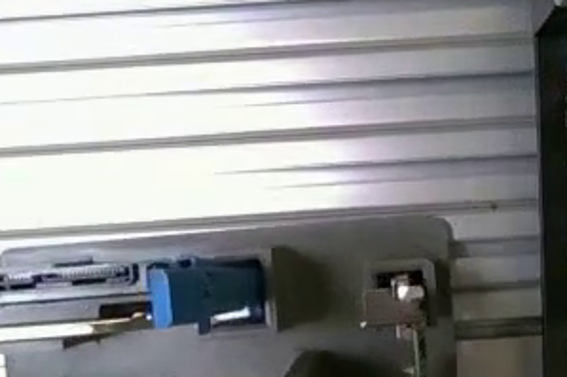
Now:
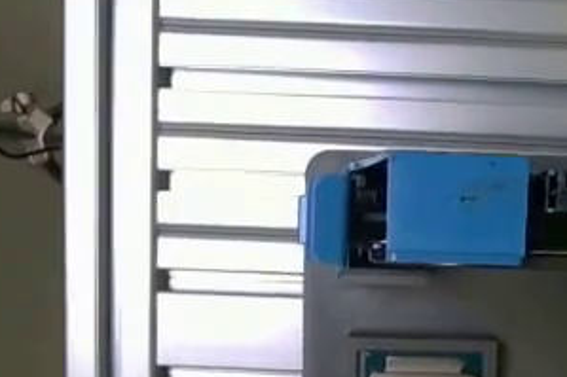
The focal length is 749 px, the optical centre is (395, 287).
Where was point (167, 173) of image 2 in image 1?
out of view
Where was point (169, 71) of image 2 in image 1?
out of view
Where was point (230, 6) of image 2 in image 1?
out of view
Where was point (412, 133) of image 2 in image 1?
[82, 226]
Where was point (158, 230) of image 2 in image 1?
out of view
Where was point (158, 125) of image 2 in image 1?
out of view
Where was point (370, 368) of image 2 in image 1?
out of view
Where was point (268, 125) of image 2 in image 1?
out of view
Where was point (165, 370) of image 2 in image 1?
out of view
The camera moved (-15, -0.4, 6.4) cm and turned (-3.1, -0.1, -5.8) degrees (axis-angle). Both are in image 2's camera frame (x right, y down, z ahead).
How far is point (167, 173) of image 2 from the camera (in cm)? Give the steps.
Match in image 1: out of view, so can't triangulate
Depth ≈ 29.1 cm
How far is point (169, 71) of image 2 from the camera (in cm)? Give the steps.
Match in image 1: out of view, so can't triangulate
Depth ≈ 28.6 cm
